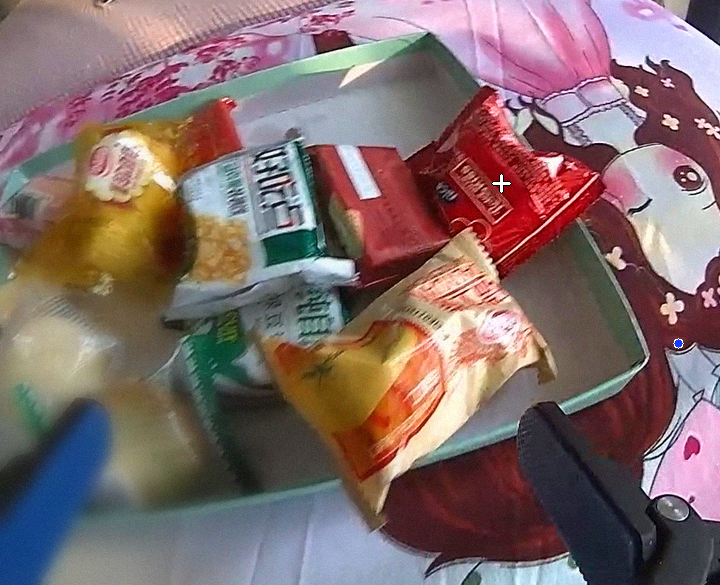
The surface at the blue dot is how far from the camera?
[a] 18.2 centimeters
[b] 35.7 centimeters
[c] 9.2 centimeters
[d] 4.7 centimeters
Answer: a
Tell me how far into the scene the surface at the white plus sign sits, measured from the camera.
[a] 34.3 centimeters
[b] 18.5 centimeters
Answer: b
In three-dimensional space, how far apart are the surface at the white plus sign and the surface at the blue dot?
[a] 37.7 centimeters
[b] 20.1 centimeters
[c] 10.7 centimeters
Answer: c
